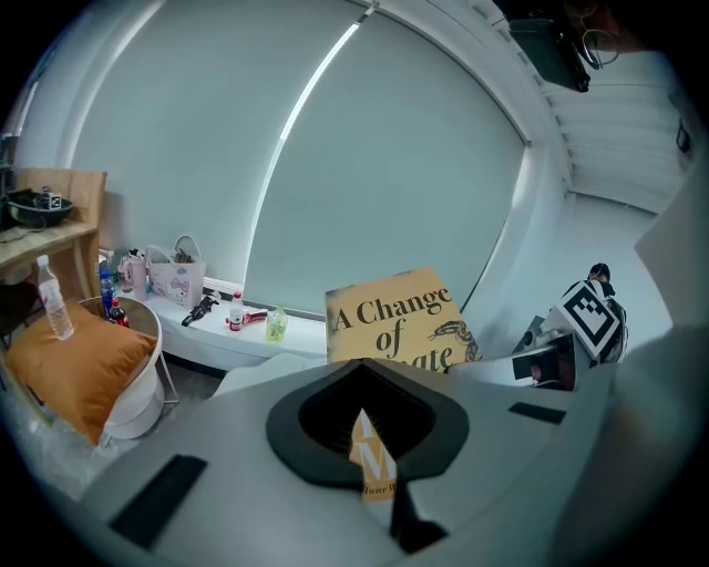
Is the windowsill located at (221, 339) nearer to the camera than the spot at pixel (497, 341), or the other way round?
the windowsill located at (221, 339)
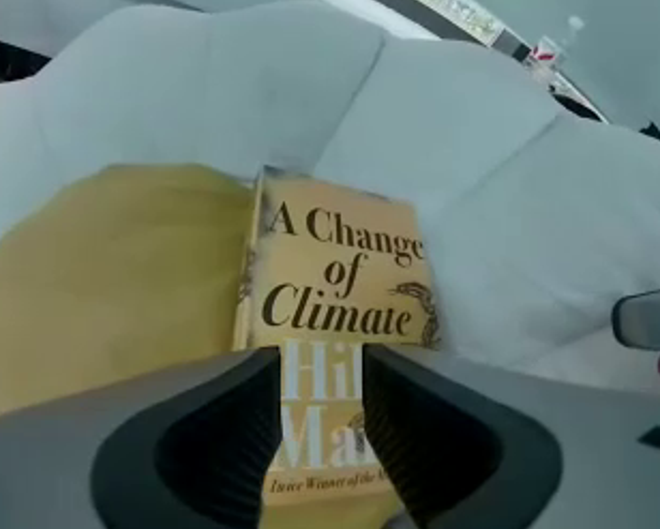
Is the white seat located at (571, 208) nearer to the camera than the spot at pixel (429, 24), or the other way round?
the white seat located at (571, 208)
